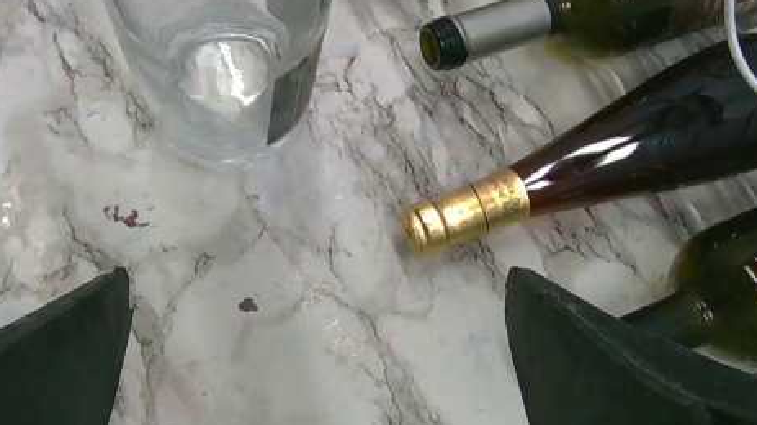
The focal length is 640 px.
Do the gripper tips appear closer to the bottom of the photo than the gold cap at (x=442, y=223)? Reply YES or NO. YES
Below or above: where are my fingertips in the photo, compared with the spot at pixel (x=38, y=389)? above
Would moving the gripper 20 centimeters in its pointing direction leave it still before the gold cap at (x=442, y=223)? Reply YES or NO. NO
